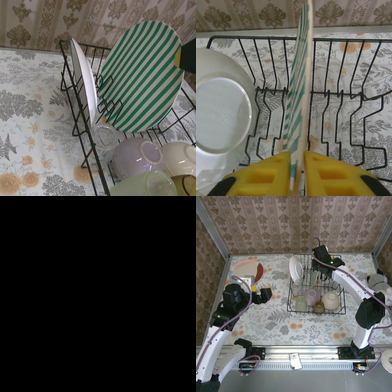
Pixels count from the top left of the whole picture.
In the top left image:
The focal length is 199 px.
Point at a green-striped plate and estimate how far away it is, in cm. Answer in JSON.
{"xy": [142, 76], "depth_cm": 41.3}
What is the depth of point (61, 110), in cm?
49.6
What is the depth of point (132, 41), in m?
0.439
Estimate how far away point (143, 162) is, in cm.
37.8
